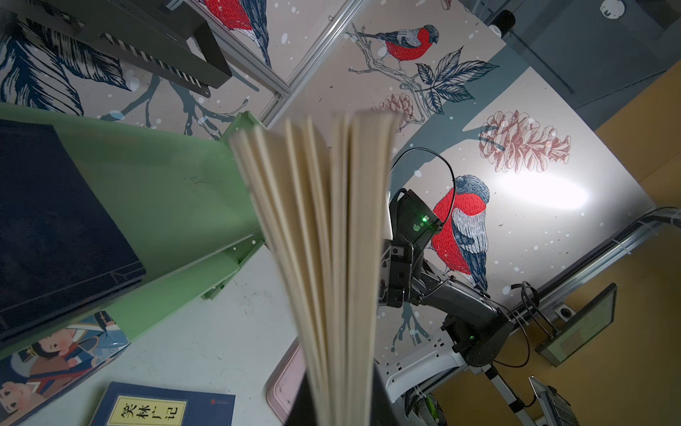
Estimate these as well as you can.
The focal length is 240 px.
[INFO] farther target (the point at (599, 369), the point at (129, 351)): The point at (599, 369).
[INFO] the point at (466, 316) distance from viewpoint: 43.8cm.
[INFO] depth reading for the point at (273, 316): 66.1cm.
